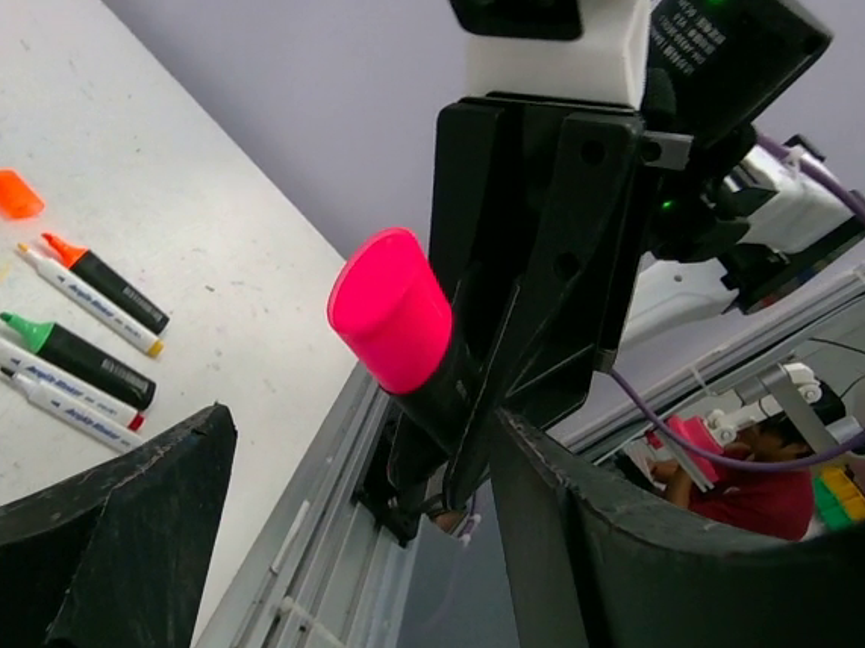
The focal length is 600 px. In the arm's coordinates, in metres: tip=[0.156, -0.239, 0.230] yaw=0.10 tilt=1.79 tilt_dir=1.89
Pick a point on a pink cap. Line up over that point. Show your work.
Pink cap: at (388, 309)
Going straight down, the gripper lands at: (358, 420)
Gap right in the image ≈ -0.022 m (measured parallel to the ground, though from here the point appears right of the landing spot)
Gap up in the image ≈ -0.011 m (measured parallel to the ground, though from here the point appears above the landing spot)
Image right, in the arm's axes = (cos(yaw), sin(yaw)) = (cos(0.10), sin(0.10)) = (0.995, 0.100)
Image up, in the arm's axes = (-sin(yaw), cos(yaw)) = (-0.100, 0.995)
Move = gap right · image right + gap up · image up = -0.022 · (0.995, 0.100) + (-0.011) · (-0.100, 0.995) = (-0.021, -0.013) m
Target = tip + move = (0.156, -0.239) + (-0.021, -0.013) = (0.135, -0.252) m
Distance to move = √((-0.021)² + (-0.013)²) = 0.025 m
Lined up before moving (within 0.02 m)? 0.025 ≥ 0.02, so no
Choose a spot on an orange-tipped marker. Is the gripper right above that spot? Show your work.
Orange-tipped marker: at (79, 261)
Going straight down, the gripper lands at: (358, 420)
Gap right in the image ≈ -0.093 m
Gap up in the image ≈ 0.255 m
Image right, in the arm's axes = (cos(yaw), sin(yaw)) = (cos(0.10), sin(0.10)) = (0.995, 0.100)
Image up, in the arm's axes = (-sin(yaw), cos(yaw)) = (-0.100, 0.995)
Move = gap right · image right + gap up · image up = -0.093 · (0.995, 0.100) + 0.255 · (-0.100, 0.995) = (-0.118, 0.244) m
Target = tip + move = (0.156, -0.239) + (-0.118, 0.244) = (0.038, 0.005) m
Distance to move = √((-0.118)² + 0.244²) = 0.271 m
Lined up (within 0.02 m)? 0.271 ≥ 0.02, so no
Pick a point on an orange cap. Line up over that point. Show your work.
Orange cap: at (12, 197)
Going straight down, the gripper lands at: (358, 420)
Gap right in the image ≈ -0.150 m
Gap up in the image ≈ 0.273 m
Image right, in the arm's axes = (cos(yaw), sin(yaw)) = (cos(0.10), sin(0.10)) = (0.995, 0.100)
Image up, in the arm's axes = (-sin(yaw), cos(yaw)) = (-0.100, 0.995)
Move = gap right · image right + gap up · image up = -0.150 · (0.995, 0.100) + 0.273 · (-0.100, 0.995) = (-0.177, 0.257) m
Target = tip + move = (0.156, -0.239) + (-0.177, 0.257) = (-0.021, 0.018) m
Distance to move = √((-0.177)² + 0.257²) = 0.312 m
Lined up before moving (within 0.02 m)? 0.312 ≥ 0.02, so no
